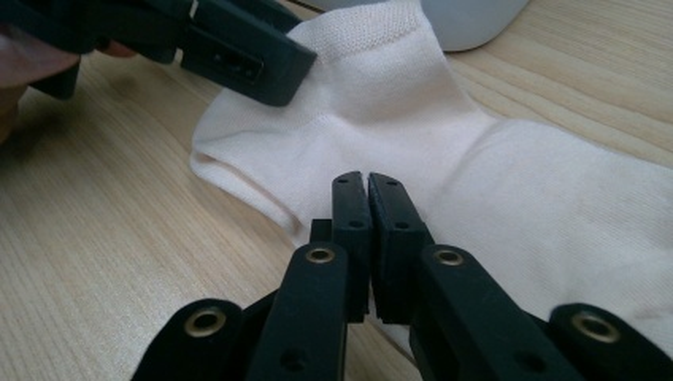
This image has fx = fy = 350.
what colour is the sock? Off-white, slightly pinkish
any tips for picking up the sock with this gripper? Pinch a fold of the fabric near the cuff and lift gently so it doesn't snag or stretch.
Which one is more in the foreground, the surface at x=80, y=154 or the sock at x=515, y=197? The sock at x=515, y=197.
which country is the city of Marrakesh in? Marrakesh is in Morocco.
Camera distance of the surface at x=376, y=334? 0.096 m.
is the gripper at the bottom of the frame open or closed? It's closed, with the two fingertips pressed together or nearly so.
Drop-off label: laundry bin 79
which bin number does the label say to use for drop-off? Bin 79
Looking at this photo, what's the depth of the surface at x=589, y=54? 0.147 m.
